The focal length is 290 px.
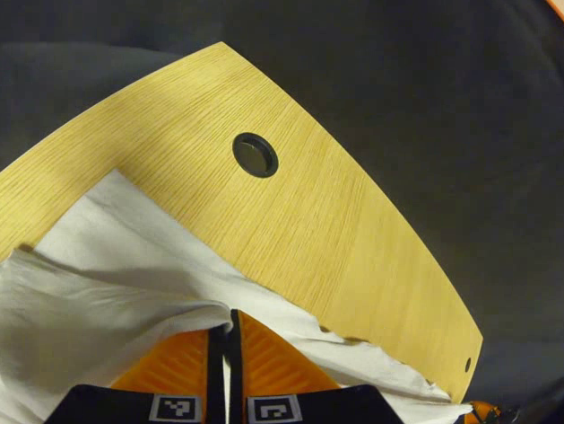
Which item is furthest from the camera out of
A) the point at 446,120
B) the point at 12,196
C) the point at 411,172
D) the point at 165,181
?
the point at 411,172

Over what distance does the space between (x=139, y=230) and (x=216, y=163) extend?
0.11m

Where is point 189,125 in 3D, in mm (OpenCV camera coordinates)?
(-90, -98, 263)

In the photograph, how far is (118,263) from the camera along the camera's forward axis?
0.17 meters

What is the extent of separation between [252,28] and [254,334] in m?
0.40

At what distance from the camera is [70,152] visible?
175mm

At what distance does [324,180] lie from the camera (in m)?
0.36

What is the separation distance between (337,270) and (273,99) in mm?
266

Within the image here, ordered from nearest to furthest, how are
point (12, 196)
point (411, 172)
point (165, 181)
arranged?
point (12, 196)
point (165, 181)
point (411, 172)

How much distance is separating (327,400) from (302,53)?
0.40m

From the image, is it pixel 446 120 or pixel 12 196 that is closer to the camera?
pixel 12 196

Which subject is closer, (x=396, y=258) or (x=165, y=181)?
(x=165, y=181)

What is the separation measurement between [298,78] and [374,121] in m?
0.13

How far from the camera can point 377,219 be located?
0.42 m

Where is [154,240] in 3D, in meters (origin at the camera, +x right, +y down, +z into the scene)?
(-0.092, 0.025, 0.194)

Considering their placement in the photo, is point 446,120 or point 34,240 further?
point 446,120

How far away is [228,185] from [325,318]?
187 mm

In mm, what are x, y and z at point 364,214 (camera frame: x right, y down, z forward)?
(119, 4, 399)

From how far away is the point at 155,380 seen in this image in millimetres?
76

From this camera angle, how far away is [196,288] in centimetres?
19.9

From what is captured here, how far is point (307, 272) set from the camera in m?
0.29

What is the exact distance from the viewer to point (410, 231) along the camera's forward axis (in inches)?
18.87

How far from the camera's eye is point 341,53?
306 millimetres
